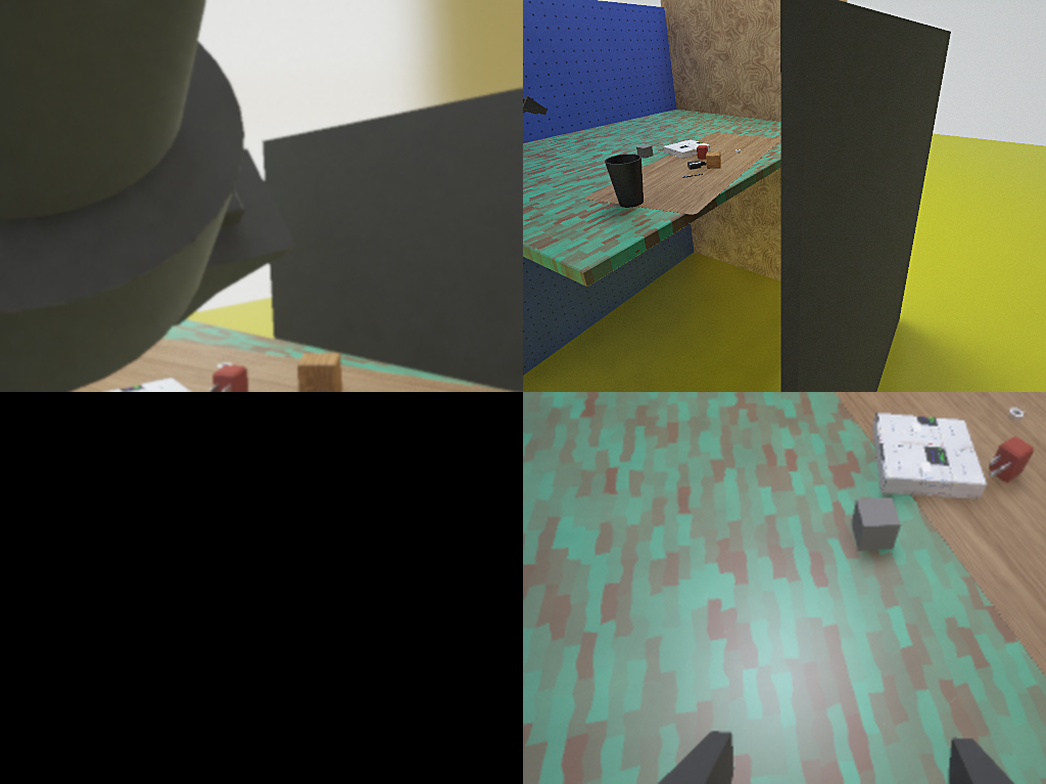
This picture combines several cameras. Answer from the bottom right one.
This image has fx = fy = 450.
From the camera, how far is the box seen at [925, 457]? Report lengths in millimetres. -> 416 mm.
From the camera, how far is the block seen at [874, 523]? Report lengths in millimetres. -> 352 mm.
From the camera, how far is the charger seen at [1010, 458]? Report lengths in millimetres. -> 406 mm.
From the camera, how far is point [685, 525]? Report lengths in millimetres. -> 389 mm.
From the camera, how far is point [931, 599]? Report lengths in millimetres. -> 350 mm.
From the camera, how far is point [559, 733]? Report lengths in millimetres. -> 296 mm.
